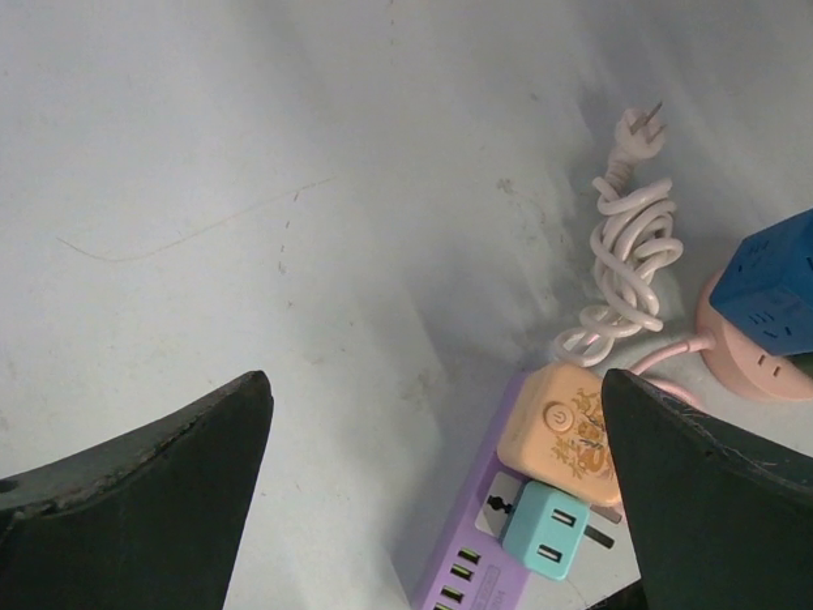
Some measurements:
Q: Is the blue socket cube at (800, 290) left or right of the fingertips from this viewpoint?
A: right
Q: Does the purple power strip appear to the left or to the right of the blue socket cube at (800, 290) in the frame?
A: left
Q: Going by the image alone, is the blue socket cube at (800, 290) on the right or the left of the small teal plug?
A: right
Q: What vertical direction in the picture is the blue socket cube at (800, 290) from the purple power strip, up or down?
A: up
